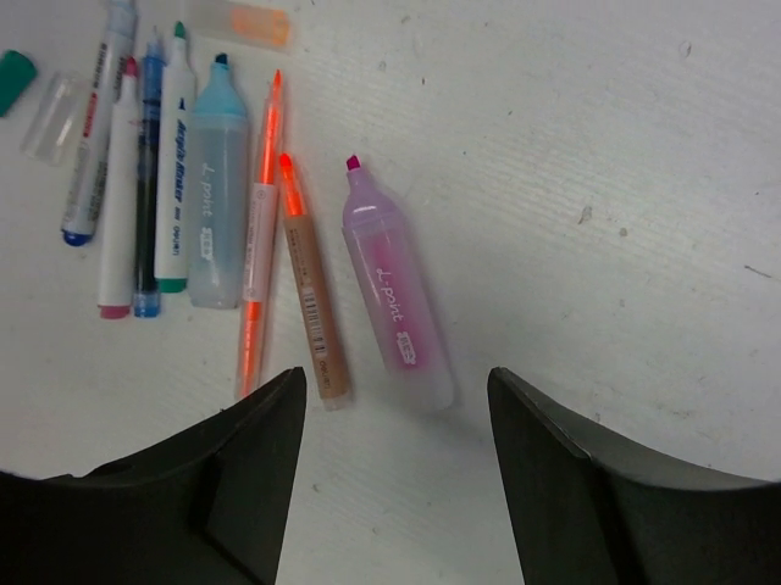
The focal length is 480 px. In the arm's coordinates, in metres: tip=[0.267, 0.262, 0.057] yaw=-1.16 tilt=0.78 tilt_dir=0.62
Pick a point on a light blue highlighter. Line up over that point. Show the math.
Light blue highlighter: pixel (220, 183)
Going straight down, the gripper lands at: (415, 336)
Gap right in the picture ~ -0.079 m
Gap up in the picture ~ 0.059 m
Picture right, in the arm's axes = (cos(yaw), sin(yaw)) = (cos(-1.16), sin(-1.16)) = (0.399, -0.917)
Picture up, in the arm's axes = (-sin(yaw), cos(yaw)) = (0.917, 0.399)
Move = gap right * picture right + gap up * picture up = -0.079 * (0.399, -0.917) + 0.059 * (0.917, 0.399) = (0.023, 0.096) m
Target = tip + move = (0.267, 0.262) + (0.023, 0.096) = (0.290, 0.358) m
Distance to move = sqrt(0.023**2 + 0.096**2) = 0.099 m
Lined up to begin with (within 0.02 m)? 0.099 >= 0.02, so no
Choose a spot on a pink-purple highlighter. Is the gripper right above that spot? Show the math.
Pink-purple highlighter: pixel (393, 293)
Going straight down, the gripper lands at: (415, 336)
Gap right in the picture ~ -0.008 m
Gap up in the picture ~ 0.016 m
Picture right, in the arm's axes = (cos(yaw), sin(yaw)) = (cos(-1.16), sin(-1.16)) = (0.399, -0.917)
Picture up, in the arm's axes = (-sin(yaw), cos(yaw)) = (0.917, 0.399)
Move = gap right * picture right + gap up * picture up = -0.008 * (0.399, -0.917) + 0.016 * (0.917, 0.399) = (0.011, 0.014) m
Target = tip + move = (0.267, 0.262) + (0.011, 0.014) = (0.278, 0.276) m
Distance to move = sqrt(0.011**2 + 0.014**2) = 0.018 m
Lined up (within 0.02 m)? 0.018 < 0.02, so yes
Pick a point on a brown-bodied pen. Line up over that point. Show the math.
Brown-bodied pen: pixel (313, 293)
Going straight down, the gripper lands at: (415, 336)
Gap right in the picture ~ -0.042 m
Gap up in the picture ~ 0.015 m
Picture right, in the arm's axes = (cos(yaw), sin(yaw)) = (cos(-1.16), sin(-1.16)) = (0.399, -0.917)
Picture up, in the arm's axes = (-sin(yaw), cos(yaw)) = (0.917, 0.399)
Move = gap right * picture right + gap up * picture up = -0.042 * (0.399, -0.917) + 0.015 * (0.917, 0.399) = (-0.003, 0.044) m
Target = tip + move = (0.267, 0.262) + (-0.003, 0.044) = (0.264, 0.306) m
Distance to move = sqrt((-0.003)**2 + 0.044**2) = 0.044 m
Lined up to begin with (within 0.02 m)? 0.044 >= 0.02, so no
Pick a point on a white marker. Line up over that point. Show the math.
White marker: pixel (175, 159)
Going straight down, the gripper lands at: (415, 336)
Gap right in the picture ~ -0.101 m
Gap up in the picture ~ 0.070 m
Picture right, in the arm's axes = (cos(yaw), sin(yaw)) = (cos(-1.16), sin(-1.16)) = (0.399, -0.917)
Picture up, in the arm's axes = (-sin(yaw), cos(yaw)) = (0.917, 0.399)
Move = gap right * picture right + gap up * picture up = -0.101 * (0.399, -0.917) + 0.070 * (0.917, 0.399) = (0.024, 0.121) m
Target = tip + move = (0.267, 0.262) + (0.024, 0.121) = (0.291, 0.383) m
Distance to move = sqrt(0.024**2 + 0.121**2) = 0.123 m
Lined up to begin with (within 0.02 m)? 0.123 >= 0.02, so no
